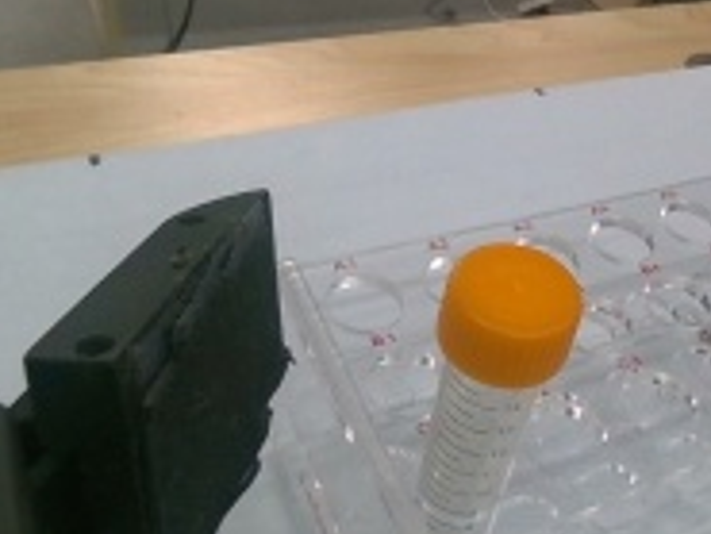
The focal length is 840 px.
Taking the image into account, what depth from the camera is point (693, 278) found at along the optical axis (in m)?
0.201

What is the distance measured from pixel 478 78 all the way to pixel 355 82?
6.6 centimetres

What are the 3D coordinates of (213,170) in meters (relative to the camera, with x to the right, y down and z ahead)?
(-0.053, -0.037, 0.333)

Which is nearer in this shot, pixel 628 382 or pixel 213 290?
pixel 213 290

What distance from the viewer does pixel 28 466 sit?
7.0 centimetres

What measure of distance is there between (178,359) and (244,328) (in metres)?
0.015

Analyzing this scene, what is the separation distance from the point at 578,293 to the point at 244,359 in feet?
0.185

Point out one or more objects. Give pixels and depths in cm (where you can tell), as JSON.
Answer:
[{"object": "clear rack", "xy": [605, 443]}, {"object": "orange-capped tube", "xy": [486, 420], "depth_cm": 13.0}]

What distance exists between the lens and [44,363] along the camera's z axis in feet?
0.227

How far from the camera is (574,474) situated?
16.0cm

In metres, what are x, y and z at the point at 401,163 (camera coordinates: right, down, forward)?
(0.020, -0.043, 0.345)

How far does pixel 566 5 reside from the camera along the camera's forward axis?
6.491 feet

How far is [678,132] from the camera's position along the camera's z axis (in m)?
0.377

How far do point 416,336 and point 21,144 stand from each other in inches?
9.76

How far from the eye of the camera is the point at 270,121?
0.396 m

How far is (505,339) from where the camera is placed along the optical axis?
0.117m

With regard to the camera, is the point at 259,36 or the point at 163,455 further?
the point at 259,36

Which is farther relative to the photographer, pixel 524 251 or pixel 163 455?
pixel 524 251
